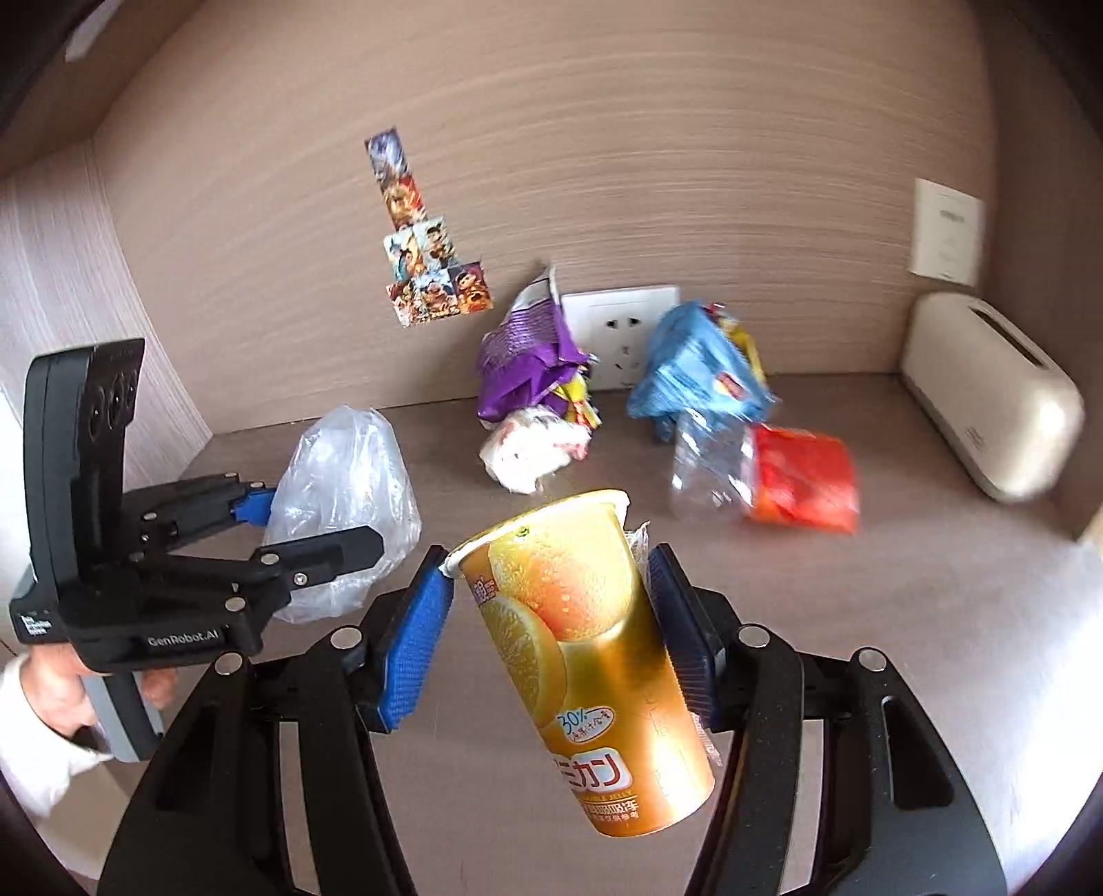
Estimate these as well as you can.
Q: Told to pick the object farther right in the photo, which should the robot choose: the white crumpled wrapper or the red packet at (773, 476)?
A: the red packet
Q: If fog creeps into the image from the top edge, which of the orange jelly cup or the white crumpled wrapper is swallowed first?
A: the white crumpled wrapper
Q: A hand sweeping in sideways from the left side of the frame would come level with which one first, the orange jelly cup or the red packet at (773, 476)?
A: the orange jelly cup
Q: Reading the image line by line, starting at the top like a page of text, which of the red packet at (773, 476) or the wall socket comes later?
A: the red packet
